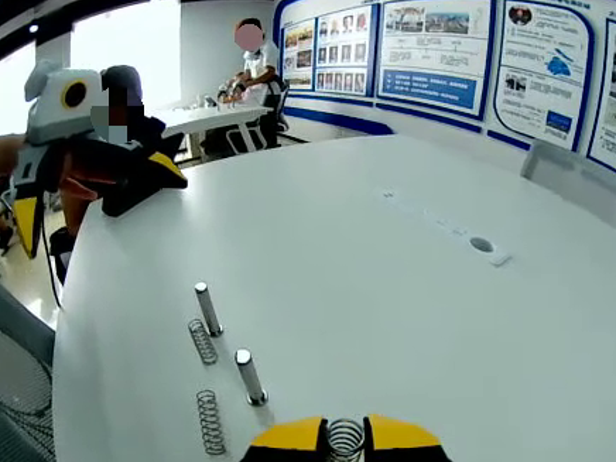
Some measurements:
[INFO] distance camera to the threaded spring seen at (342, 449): 9.3 centimeters.
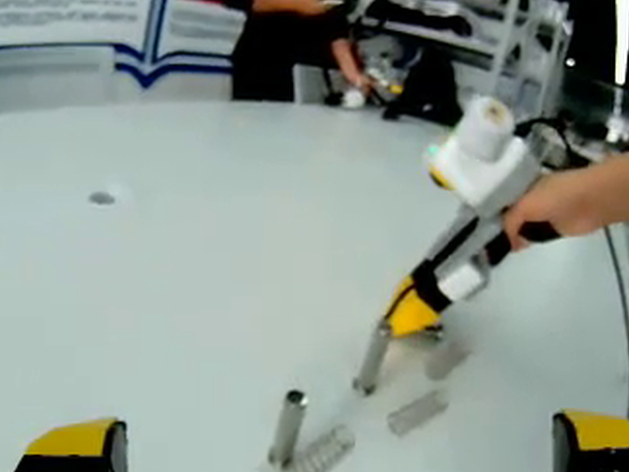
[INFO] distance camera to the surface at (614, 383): 31.9 centimeters.
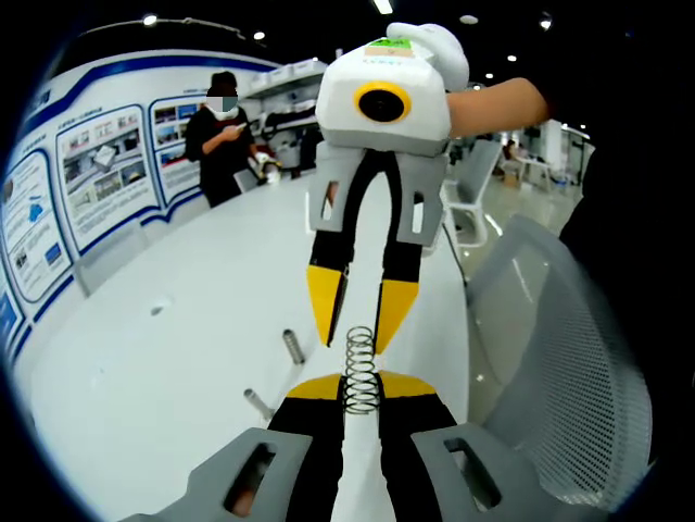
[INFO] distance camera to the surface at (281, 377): 25.8 centimeters.
